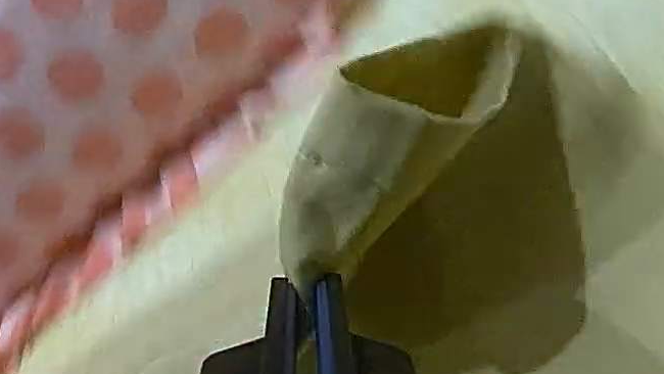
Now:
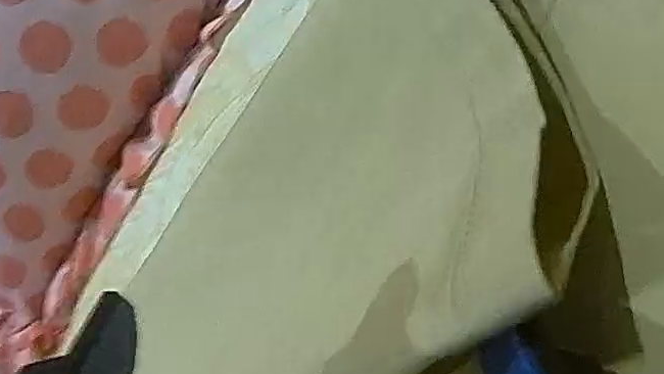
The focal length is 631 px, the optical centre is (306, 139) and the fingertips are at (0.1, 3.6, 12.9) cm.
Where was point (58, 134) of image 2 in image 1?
[62, 169]
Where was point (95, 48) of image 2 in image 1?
[127, 92]
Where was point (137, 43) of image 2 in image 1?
[172, 99]
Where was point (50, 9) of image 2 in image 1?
[91, 37]
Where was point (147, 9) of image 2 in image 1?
[194, 67]
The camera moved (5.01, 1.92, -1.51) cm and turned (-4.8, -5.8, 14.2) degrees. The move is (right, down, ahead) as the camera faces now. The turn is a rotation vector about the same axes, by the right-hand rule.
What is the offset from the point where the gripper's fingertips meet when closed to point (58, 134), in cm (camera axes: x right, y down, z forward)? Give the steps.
Match in image 1: (62, 169)
Lens distortion: significant, but it mostly cancels in the depth
Without the rotation = (62, 169) rotated by (4.8, 5.8, -14.2) degrees = (141, 166)
Disparity in x = 141 - 58 = 83 px
Pixels from centre = 141 - 306 = -165 px
Depth = (focal length * move right - pixels from centre * move ahead) / disparity = (631 * 5.01 - (-165) * (-1.51)) / 83 = (3161.31 - 249.15) / 83 = 2912.16 / 83 = 35.1 cm
Right of the camera: about -14.6 cm
Down from the camera: about -0.3 cm
Offset = (right, down, depth) - fingertips = (-14.6, -0.3, 35.1) - (0.1, 3.6, 12.9) = (-14.7, -3.9, 22.2) cm
If I closed now, would that point be between the fingertips? no
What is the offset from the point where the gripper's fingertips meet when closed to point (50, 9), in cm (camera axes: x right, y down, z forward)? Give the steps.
Match in image 1: (91, 37)
Lens distortion: too large to triangulate
Depth: about 31.2 cm
Right of the camera: about -13.7 cm
Down from the camera: about -6.9 cm
Offset = (right, down, depth) - fingertips = (-13.7, -6.9, 31.2) - (0.1, 3.6, 12.9) = (-13.8, -10.5, 18.3) cm
If I closed now, would that point be between the fingertips? no
